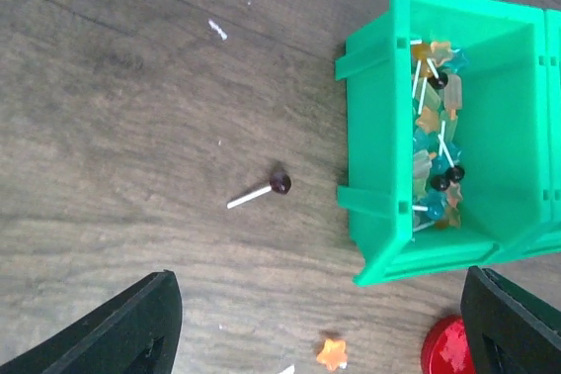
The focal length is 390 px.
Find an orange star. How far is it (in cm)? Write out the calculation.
Location: (332, 356)
Endpoints: (318, 354), (347, 356)
Size in the image = √((347 − 318)² + (356 − 354)²) = 29 px
Physical size ≈ 2.1 cm
Depth = focal length × physical size ÷ size in the image = 390 × 2.1 ÷ 29 = 28.2 cm
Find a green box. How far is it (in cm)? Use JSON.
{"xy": [529, 76], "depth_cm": 25.8}
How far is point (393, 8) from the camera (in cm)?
21.0
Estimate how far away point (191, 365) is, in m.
0.237
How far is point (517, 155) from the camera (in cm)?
26.7
